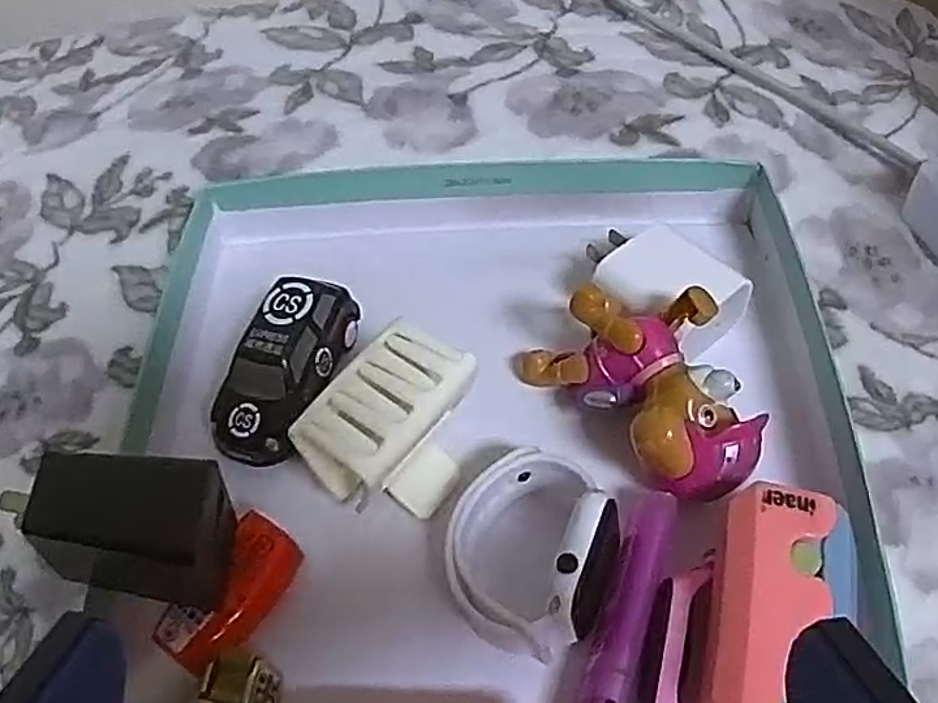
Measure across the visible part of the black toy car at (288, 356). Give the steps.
Physical span: about 7.0 cm
Edge pixels: (234, 460), (328, 281)
Apparent span = sqrt((328 - 234)^2 + (460 - 281)^2) = 202 px
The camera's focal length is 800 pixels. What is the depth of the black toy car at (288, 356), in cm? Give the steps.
Depth = focal length * physical span / apparent span = 800 * 7.0 / 202 = 27.7 cm
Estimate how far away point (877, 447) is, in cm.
25.5
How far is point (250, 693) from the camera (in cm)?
20.6
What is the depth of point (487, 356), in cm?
28.9
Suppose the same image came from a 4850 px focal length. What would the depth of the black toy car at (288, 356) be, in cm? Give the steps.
Depth = focal length * physical span / apparent span = 4850 * 7.0 / 202 = 168.1 cm
